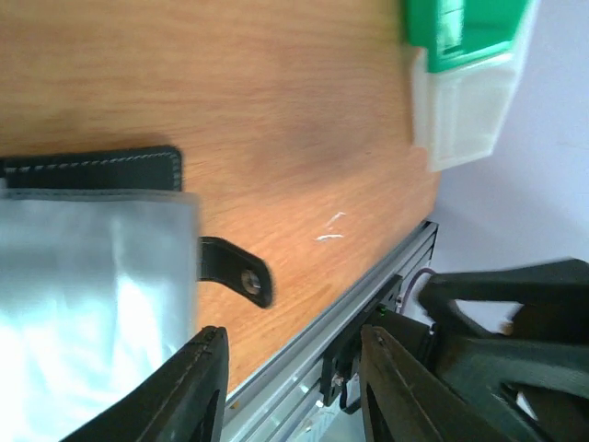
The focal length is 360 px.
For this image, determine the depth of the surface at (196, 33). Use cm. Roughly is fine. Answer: approximately 14 centimeters
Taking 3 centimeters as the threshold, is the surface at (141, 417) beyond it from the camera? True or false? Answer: true
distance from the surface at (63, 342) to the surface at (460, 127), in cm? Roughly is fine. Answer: approximately 36 centimeters
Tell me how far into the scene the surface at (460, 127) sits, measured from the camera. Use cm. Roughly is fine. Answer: approximately 35 centimeters
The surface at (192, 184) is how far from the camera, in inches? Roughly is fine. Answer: approximately 6 inches
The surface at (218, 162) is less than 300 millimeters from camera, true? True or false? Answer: true
